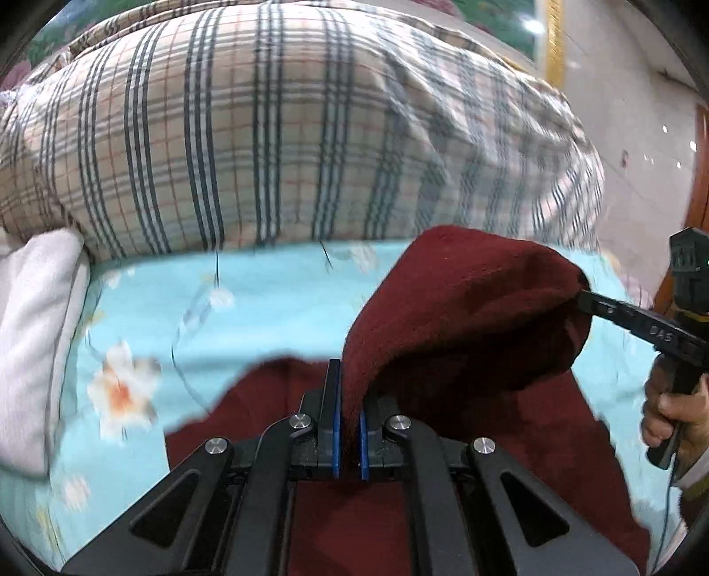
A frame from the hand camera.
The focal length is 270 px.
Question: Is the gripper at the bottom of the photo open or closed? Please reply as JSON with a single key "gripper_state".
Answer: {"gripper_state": "closed"}

Question: How far does the camera sit from the flowered blue sheet at (x=248, y=310)? Tell me briefly.
Answer: Roughly 29.3 cm.

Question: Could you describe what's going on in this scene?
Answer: A black gripper is pinching a dark red piece of fabric that lies on a light blue, flower-patterned sheet, and part of the cloth is lifted and folded over. On the right, a hand holds another black gripper device whose tip touches the raised cloth. Behind them is a bundle of plaid fabric, with a folded pale cloth on the left.

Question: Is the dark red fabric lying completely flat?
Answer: No, part of it is lifted up and folded over.

Question: the depth at pixel (x=356, y=157)? Tell me briefly.
Answer: Looks like 30.4 cm.

Question: How much farther from the viewer is pixel (x=518, y=211) than pixel (x=283, y=519)? Tell me briefly.
Answer: By about 38.9 cm.

